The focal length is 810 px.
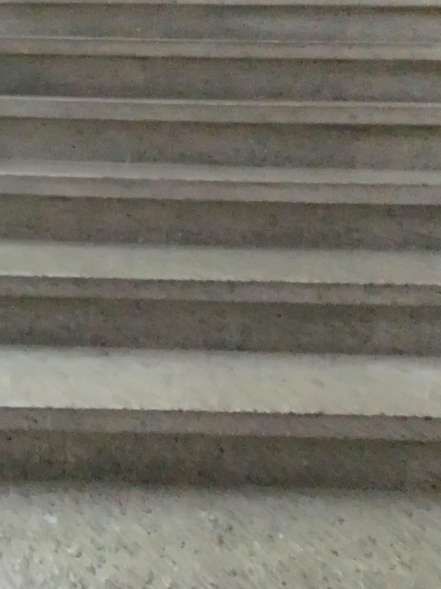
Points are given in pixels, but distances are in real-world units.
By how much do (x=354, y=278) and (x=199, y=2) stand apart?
147 cm

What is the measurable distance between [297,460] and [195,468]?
0.18 metres

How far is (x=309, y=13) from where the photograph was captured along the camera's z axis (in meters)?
2.68

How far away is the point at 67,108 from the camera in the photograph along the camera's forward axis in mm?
2271

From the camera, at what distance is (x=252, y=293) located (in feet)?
5.44

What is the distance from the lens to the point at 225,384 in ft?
4.88

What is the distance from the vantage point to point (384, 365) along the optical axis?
159cm

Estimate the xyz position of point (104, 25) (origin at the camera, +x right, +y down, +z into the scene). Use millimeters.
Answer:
(-369, -855, 2640)

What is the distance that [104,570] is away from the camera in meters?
1.17

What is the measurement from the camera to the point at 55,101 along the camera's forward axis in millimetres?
2301

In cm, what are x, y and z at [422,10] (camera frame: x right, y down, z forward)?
(64, -90, 264)

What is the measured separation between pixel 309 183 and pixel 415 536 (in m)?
0.92

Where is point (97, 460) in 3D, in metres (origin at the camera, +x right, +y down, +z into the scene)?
(-0.22, 0.30, 1.44)

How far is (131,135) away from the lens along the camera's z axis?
2.23m

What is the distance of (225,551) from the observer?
1232 mm

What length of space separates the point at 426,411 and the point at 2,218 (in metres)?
1.10

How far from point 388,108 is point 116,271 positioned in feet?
3.02
